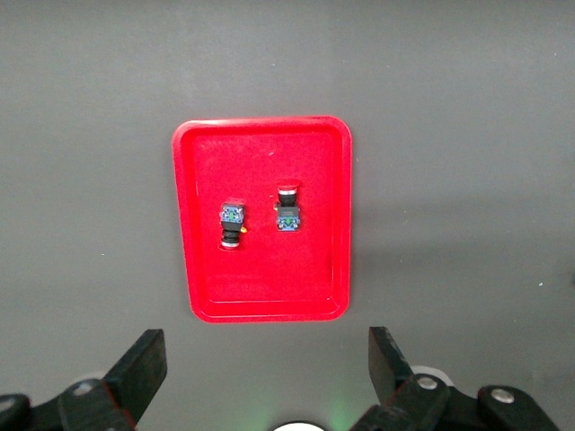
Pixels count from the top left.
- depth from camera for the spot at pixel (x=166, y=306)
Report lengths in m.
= 0.614
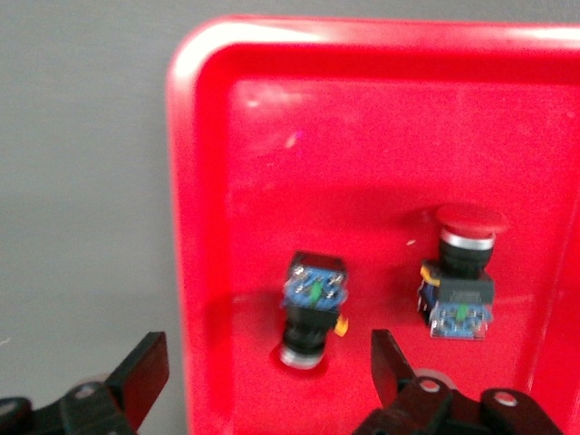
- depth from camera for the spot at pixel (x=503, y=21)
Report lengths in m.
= 0.191
